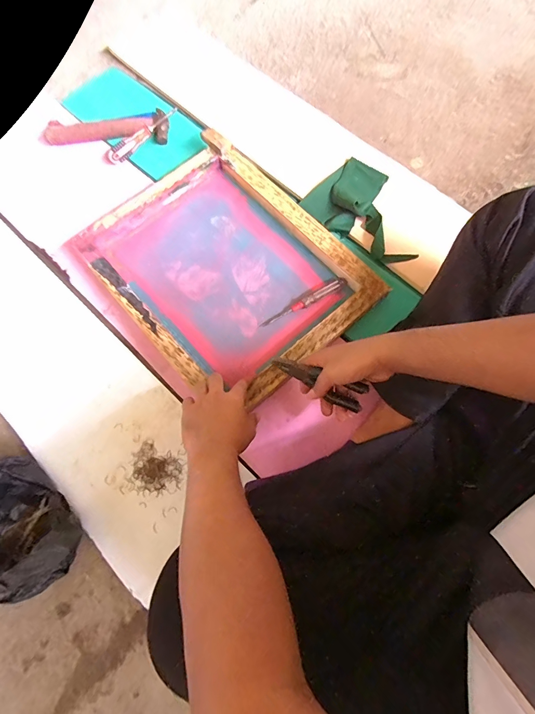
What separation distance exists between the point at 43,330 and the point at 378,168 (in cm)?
73.8

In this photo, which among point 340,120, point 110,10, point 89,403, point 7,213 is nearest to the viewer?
point 89,403

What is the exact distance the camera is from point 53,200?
0.74 metres

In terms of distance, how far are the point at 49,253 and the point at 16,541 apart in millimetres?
503

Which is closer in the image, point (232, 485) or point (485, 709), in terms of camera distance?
point (485, 709)

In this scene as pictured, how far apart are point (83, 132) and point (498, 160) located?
864 millimetres

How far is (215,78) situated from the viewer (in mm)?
854

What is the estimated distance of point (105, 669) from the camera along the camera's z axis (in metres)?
0.52

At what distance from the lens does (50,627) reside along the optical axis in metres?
0.54

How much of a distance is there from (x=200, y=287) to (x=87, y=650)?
1.944ft

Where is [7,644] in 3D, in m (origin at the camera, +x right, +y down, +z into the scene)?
(-0.381, 0.420, 0.532)

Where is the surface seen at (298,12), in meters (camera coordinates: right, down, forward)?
(0.076, -0.831, 0.879)

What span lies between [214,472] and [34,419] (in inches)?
15.82

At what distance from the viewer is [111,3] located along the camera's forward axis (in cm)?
91.7

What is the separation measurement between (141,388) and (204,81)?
29.34 inches

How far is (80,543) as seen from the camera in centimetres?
55.6

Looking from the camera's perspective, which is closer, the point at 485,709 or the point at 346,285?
the point at 485,709

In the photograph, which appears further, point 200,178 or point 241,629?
point 200,178

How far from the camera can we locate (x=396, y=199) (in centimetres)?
77.7

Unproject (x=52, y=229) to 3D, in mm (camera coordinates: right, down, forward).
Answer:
(-425, -252, 719)

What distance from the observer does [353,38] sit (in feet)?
2.77

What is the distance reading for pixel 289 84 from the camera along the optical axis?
831 millimetres

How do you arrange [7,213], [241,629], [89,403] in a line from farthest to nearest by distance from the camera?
[7,213] > [89,403] > [241,629]
